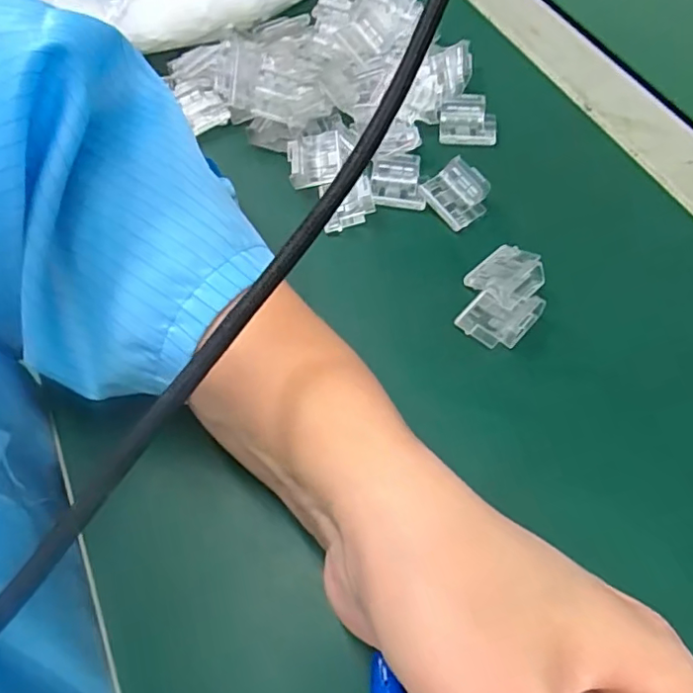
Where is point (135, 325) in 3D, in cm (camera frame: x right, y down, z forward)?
(-6.7, -0.7, 18.1)

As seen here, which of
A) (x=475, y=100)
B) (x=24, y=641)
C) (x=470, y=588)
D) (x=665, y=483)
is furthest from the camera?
(x=475, y=100)

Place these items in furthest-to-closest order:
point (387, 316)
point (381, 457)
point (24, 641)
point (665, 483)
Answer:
point (387, 316) → point (665, 483) → point (24, 641) → point (381, 457)

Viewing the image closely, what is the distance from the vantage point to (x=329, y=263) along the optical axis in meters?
0.269

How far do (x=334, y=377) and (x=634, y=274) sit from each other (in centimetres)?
16.7

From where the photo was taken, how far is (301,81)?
0.961ft

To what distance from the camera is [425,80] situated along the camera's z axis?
11.49 inches

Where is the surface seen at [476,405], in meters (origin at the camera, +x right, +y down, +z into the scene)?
(0.052, 0.024, 0.229)

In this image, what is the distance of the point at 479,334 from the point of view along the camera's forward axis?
0.782 ft

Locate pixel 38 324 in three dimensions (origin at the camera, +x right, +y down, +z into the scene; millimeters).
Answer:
(-102, -7, 188)

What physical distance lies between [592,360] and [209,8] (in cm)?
27.7

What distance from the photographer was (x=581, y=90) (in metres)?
0.311

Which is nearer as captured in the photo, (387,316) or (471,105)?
(387,316)

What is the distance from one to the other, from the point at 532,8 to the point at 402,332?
0.234 meters

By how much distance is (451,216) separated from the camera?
0.875ft

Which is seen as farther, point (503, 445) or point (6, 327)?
point (503, 445)

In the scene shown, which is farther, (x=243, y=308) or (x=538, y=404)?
(x=538, y=404)

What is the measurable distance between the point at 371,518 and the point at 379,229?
16.4 centimetres

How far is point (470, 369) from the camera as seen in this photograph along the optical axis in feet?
0.768

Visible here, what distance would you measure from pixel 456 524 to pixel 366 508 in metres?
0.022

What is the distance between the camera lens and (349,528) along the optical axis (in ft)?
0.465

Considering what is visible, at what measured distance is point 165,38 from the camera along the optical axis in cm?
32.2

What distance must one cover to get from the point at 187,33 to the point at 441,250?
0.647 ft
